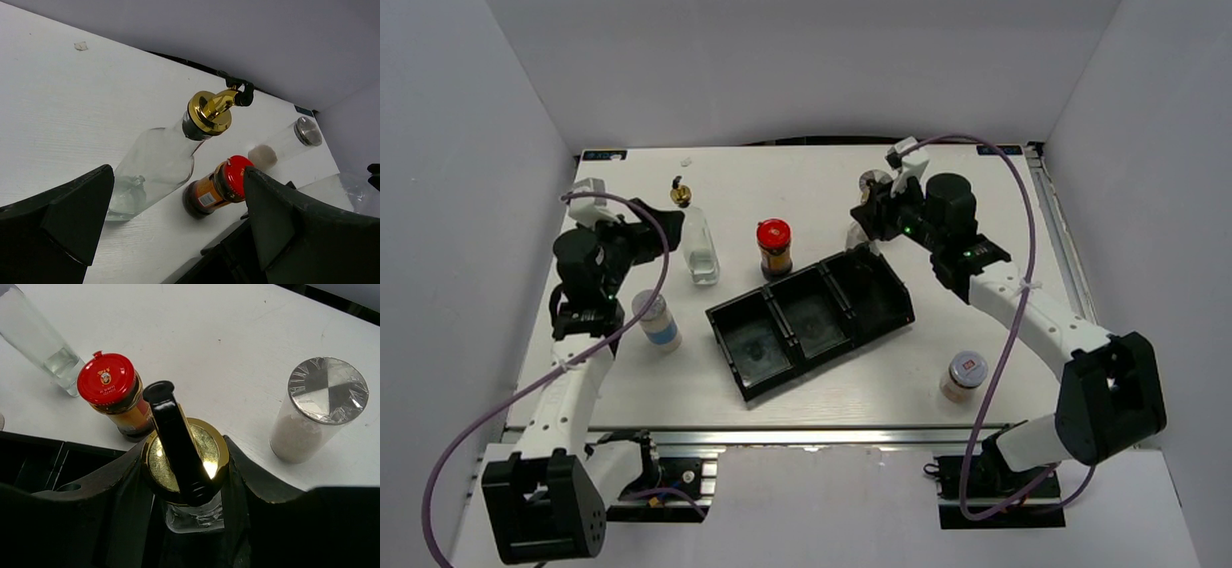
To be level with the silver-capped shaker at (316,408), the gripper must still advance 2.7 inches.
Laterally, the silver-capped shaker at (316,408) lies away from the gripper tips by 4.3 inches right.
